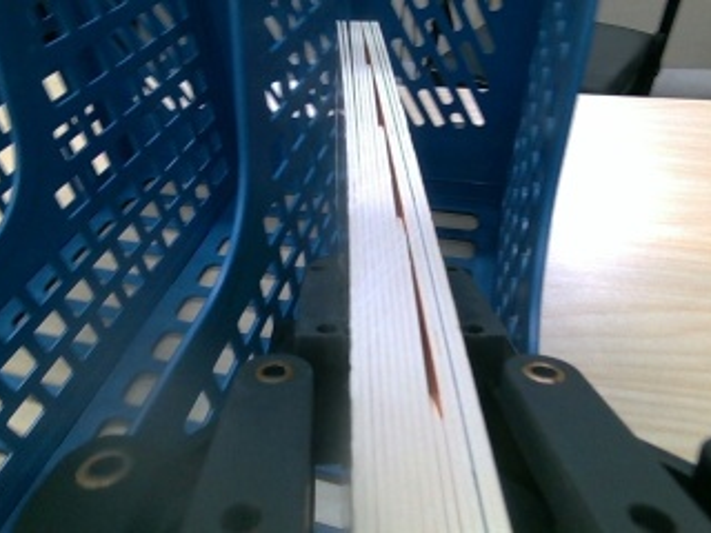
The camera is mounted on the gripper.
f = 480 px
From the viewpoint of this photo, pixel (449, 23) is 0.23 metres away.
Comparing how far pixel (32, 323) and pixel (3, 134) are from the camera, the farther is pixel (3, 134).
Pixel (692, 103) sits 0.38 metres from the camera.
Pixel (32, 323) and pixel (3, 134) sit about 0.13 metres from each other.
